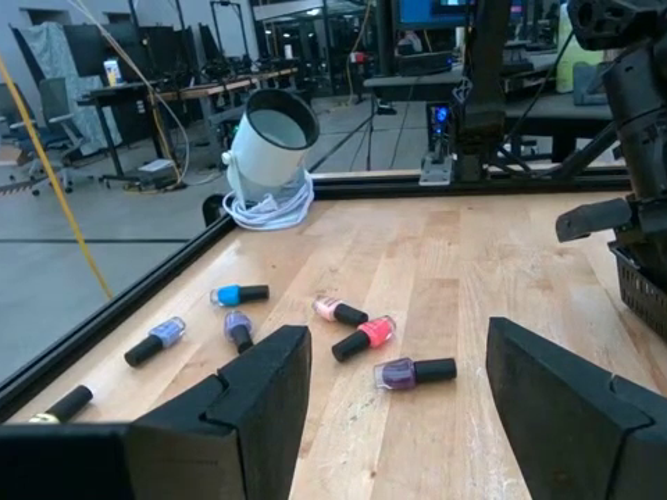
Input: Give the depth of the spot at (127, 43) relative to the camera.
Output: 3681 mm
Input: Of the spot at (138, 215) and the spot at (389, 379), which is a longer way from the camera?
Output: The spot at (138, 215)
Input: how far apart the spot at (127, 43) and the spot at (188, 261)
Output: 3776 mm
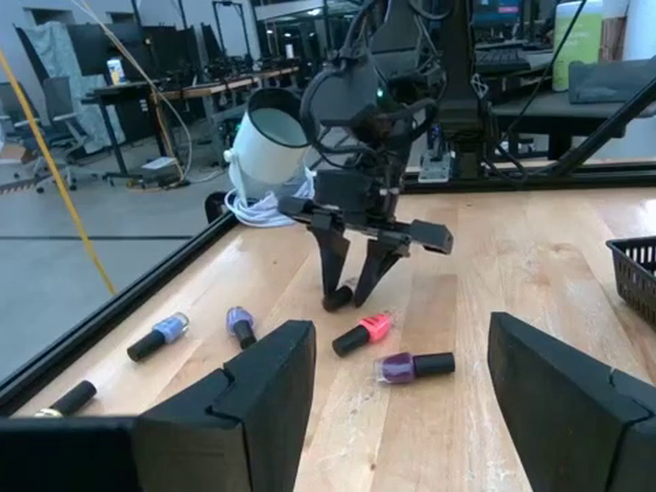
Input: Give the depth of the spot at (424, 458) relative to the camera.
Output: 278 mm
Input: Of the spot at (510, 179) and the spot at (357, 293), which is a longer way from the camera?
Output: The spot at (510, 179)
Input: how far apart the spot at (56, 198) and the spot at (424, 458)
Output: 4885 mm
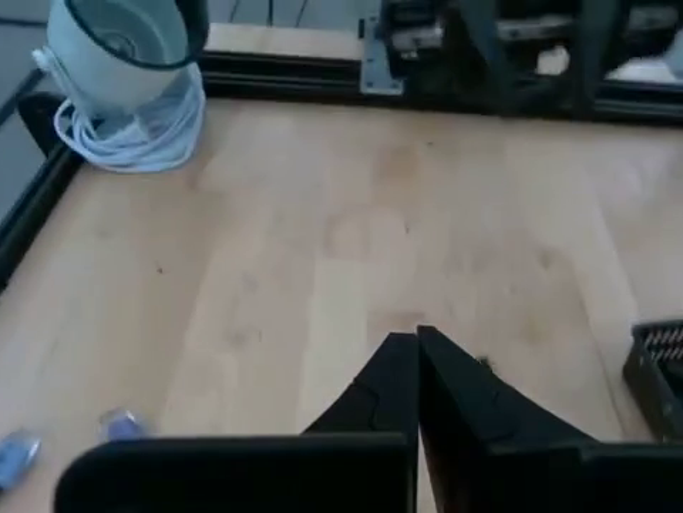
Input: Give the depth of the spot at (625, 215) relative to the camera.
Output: 445 mm
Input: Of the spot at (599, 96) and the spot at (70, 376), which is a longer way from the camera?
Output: The spot at (599, 96)
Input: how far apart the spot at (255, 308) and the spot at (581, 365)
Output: 262 mm
